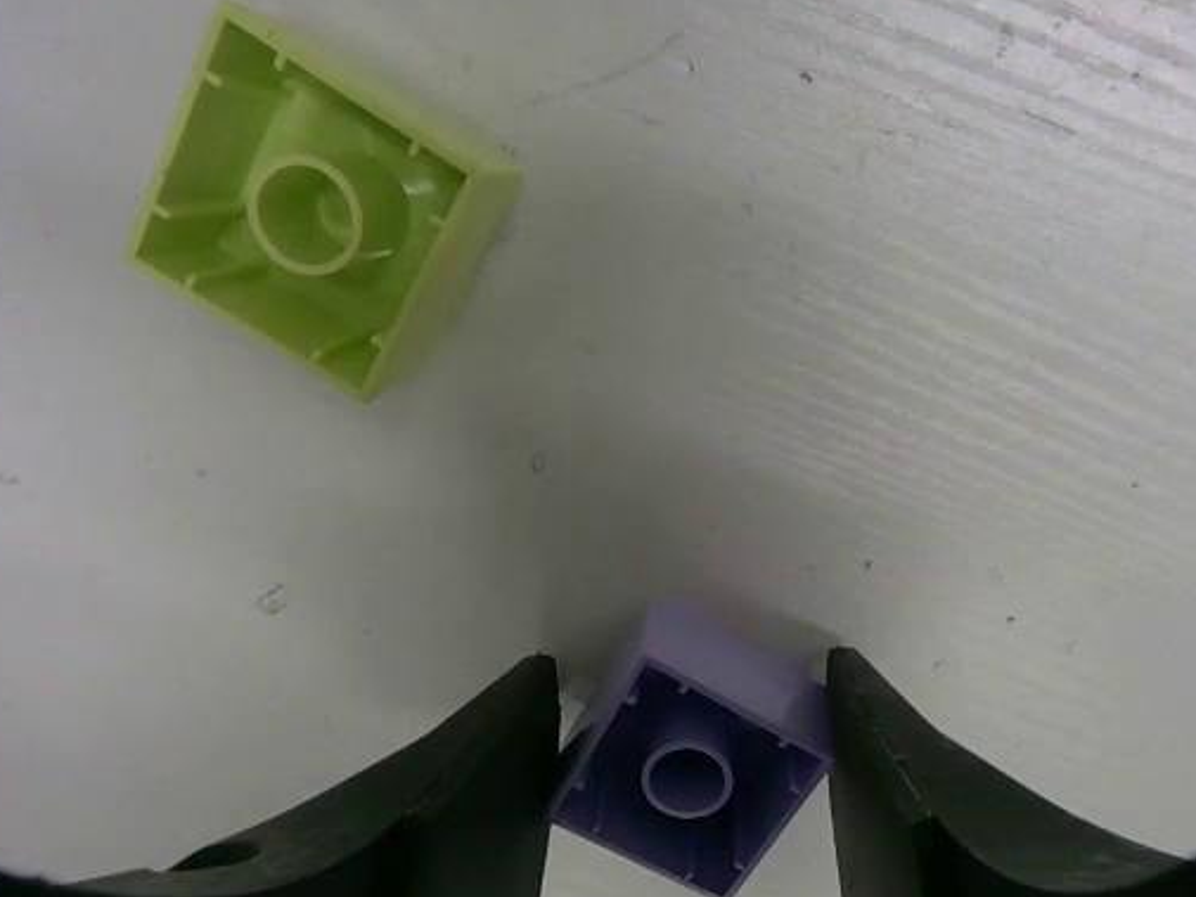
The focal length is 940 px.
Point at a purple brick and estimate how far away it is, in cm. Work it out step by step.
Pixel: (699, 751)
Edges: (639, 862), (756, 646)
Apparent size = √((756 − 639)² + (862 − 646)²) = 246 px
Real size ≈ 3.6 cm
Depth = focal length × real size ÷ apparent size = 940 × 3.6 ÷ 246 = 13.8 cm
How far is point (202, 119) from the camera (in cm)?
10.2
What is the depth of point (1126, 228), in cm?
12.3
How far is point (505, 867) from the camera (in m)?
0.108
